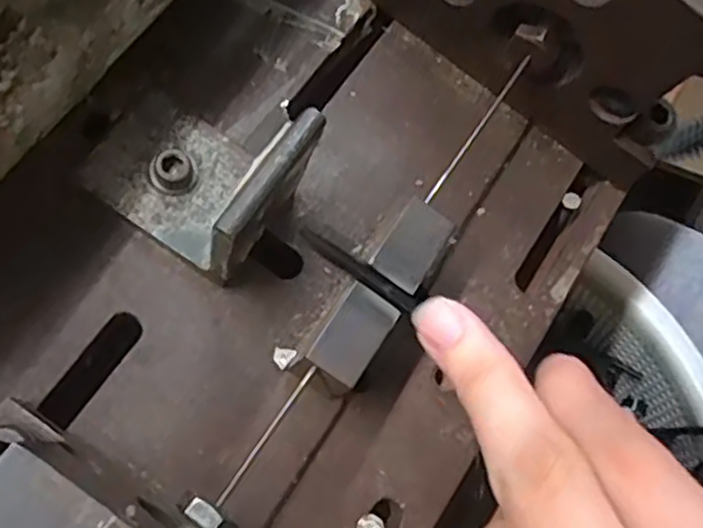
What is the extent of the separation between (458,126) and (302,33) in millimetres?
56

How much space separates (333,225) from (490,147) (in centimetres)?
5.8

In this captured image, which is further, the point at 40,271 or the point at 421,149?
the point at 421,149

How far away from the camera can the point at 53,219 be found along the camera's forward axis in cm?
18.9

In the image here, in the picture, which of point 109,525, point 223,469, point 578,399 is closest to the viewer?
point 109,525

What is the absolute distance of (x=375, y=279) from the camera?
0.172 metres

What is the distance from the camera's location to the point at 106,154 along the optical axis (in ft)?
0.626

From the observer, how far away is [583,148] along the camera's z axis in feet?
0.735

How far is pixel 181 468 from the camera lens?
0.593ft

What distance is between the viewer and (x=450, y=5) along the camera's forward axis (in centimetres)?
20.8

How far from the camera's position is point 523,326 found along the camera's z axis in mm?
211

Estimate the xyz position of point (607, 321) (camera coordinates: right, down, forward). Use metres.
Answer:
(0.163, 0.036, 0.451)

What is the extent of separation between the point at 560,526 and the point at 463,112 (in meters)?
0.139

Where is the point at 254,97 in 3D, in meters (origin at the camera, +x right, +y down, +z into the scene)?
(-0.028, -0.049, 0.210)

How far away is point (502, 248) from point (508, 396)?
0.252 feet

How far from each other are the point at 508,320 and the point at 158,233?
0.338 ft

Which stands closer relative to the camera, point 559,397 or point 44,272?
point 559,397

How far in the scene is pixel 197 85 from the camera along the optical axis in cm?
20.6

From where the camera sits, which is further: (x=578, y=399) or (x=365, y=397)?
(x=365, y=397)

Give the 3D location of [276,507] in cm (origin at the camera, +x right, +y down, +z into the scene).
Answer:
(-1.9, 6.3, 18.4)

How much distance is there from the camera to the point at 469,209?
21.6 centimetres

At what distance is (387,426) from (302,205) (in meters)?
0.067

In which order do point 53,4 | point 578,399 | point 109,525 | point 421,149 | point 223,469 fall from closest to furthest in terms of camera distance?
point 109,525
point 578,399
point 223,469
point 421,149
point 53,4
